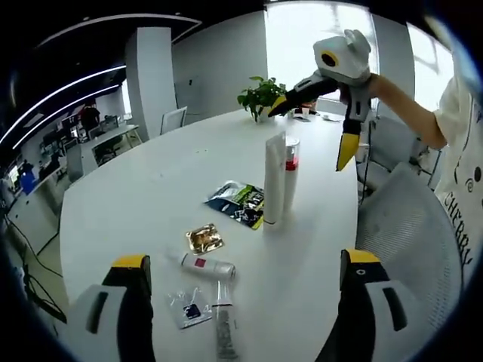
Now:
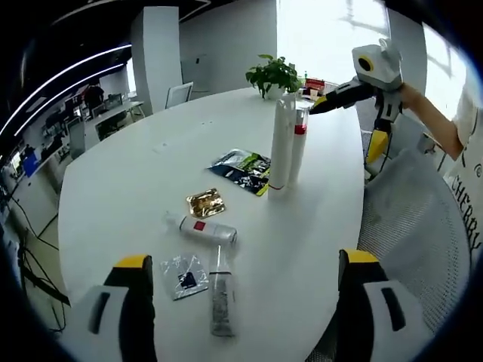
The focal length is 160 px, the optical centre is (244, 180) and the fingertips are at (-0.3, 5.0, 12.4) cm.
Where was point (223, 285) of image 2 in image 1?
[225, 315]
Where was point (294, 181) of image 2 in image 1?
[289, 209]
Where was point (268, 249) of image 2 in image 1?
[265, 280]
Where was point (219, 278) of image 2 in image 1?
[221, 309]
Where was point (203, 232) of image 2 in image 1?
[204, 269]
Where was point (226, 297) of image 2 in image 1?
[228, 326]
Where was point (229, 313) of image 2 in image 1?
[231, 339]
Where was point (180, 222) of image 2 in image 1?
[182, 259]
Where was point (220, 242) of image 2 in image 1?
[220, 277]
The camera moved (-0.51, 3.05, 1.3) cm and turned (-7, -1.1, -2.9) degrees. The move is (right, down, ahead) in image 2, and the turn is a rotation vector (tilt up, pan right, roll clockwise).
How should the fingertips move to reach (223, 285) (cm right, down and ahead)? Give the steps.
Match in image 1: (225, 315)
Lens distortion: too large to triangulate
Depth by eye ~ 15.4 cm
Right of the camera ~ -2.4 cm
Down from the camera ~ 12.0 cm
From the fingertips = (right, down, depth) - fingertips = (-2.4, 12.0, 15.4) - (-0.3, 5.0, 12.4) = (-2.1, 7.0, 3.0) cm
Between the fingers? no
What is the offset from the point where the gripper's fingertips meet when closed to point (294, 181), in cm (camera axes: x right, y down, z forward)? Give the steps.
Match in image 1: (289, 209)
Lens distortion: too large to triangulate
Depth by eye ~ 31.3 cm
Right of the camera ~ 10.2 cm
Down from the camera ~ 0.2 cm
From the fingertips = (right, down, depth) - fingertips = (10.2, 0.2, 31.3) - (-0.3, 5.0, 12.4) = (10.5, -4.8, 18.9) cm
Between the fingers? no
